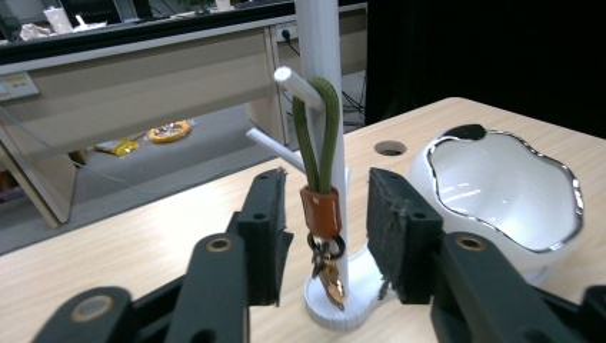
depth order the key strap at (319,153) vs pixel (80,165) - farther:
Pixel (80,165)
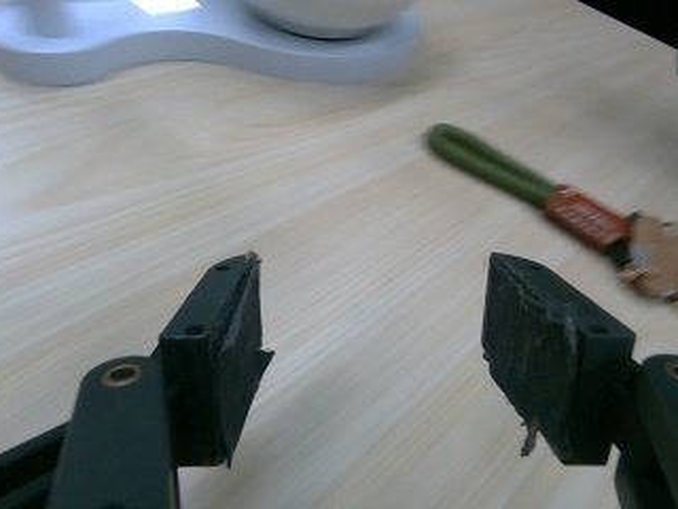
depth order the keychain at (590,219) vs pixel (422,389) - farther:
The keychain at (590,219)
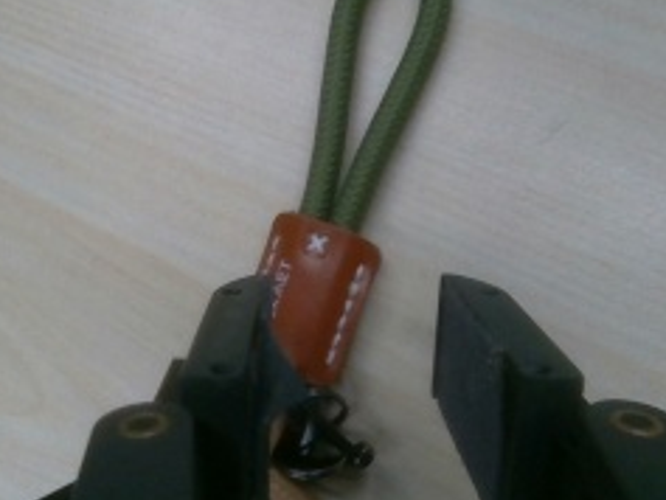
depth order the keychain at (344,245) vs pixel (153,172) - farther:
Pixel (153,172)
